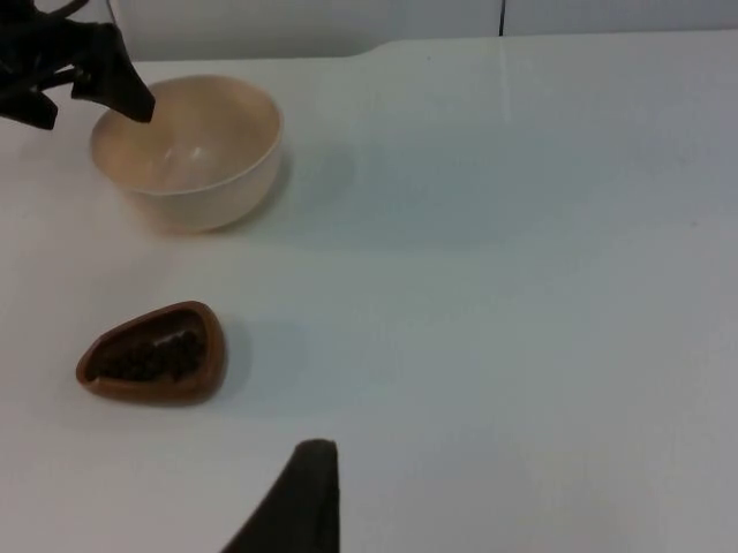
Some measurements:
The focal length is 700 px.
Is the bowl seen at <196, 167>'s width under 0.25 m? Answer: Yes.
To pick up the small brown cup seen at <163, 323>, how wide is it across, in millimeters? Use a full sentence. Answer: A gripper closing on the small brown cup seen at <163, 323> needs an opening of about 92 mm.
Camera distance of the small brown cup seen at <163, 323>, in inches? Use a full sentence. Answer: The estimated depth of the small brown cup seen at <163, 323> from the camera is 19.1 in.
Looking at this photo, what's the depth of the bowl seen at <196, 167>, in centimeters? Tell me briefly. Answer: The depth of the bowl seen at <196, 167> is 60.4 cm.
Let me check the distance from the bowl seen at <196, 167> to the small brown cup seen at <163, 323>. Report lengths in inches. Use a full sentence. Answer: The segment joining the bowl seen at <196, 167> and the small brown cup seen at <163, 323> has a length of 6.9 in.
